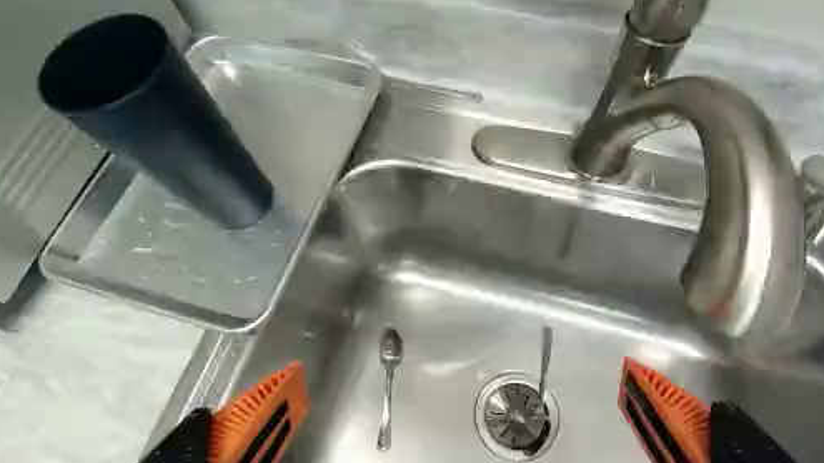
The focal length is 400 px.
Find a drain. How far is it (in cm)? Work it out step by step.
Position in the image: (516, 422)
Endpoints: (479, 391), (549, 442)
Apparent span = sqrt((549 - 479)^2 + (442 - 391)^2) = 87 px
Physical span: about 10.9 cm
Distance = focal length * physical span / apparent span = 400 * 10.9 / 87 = 50.1 cm
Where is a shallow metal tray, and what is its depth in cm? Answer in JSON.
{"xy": [132, 245], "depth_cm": 39.1}
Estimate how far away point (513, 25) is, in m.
0.393
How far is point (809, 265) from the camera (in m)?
0.386
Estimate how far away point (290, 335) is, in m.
0.389
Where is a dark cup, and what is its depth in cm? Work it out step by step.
Position in the image: (117, 75)
Endpoints: (135, 164), (196, 79)
Apparent span = sqrt((196 - 135)^2 + (164 - 79)^2) = 105 px
Physical span: about 7.4 cm
Distance = focal length * physical span / apparent span = 400 * 7.4 / 105 = 28.2 cm
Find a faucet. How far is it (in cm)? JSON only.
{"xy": [746, 267], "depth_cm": 17.7}
